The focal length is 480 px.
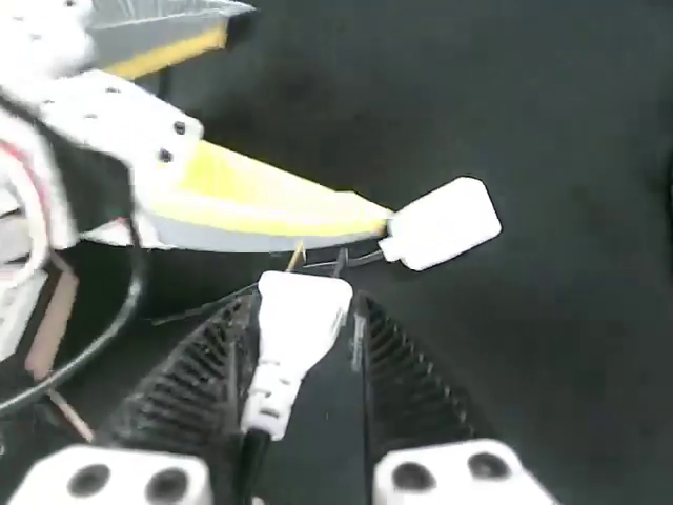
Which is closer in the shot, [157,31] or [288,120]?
[157,31]

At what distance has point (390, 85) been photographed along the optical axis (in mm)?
239

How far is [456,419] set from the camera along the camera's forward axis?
88 millimetres

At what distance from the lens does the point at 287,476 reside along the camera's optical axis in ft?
0.917

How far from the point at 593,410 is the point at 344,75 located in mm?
237

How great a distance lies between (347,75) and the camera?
0.776 feet

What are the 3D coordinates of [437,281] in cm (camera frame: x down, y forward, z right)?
(1.9, 26.0, 5.9)

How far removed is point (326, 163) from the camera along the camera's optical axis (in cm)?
24.5

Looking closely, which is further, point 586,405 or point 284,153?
point 586,405

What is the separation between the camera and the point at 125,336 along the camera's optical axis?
0.258 m

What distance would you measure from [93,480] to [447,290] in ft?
0.701

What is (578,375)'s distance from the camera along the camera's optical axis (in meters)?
0.276

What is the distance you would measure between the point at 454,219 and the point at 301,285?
123mm

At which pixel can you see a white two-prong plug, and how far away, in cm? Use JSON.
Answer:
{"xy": [297, 321], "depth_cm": 12.7}

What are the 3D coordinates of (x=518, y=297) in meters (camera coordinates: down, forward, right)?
(0.028, 0.264, 0.104)

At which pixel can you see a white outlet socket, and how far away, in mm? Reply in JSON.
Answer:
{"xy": [442, 223], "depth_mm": 233}

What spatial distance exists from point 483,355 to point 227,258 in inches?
5.98

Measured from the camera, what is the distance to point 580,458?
0.940 ft

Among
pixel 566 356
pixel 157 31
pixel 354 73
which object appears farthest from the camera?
pixel 566 356
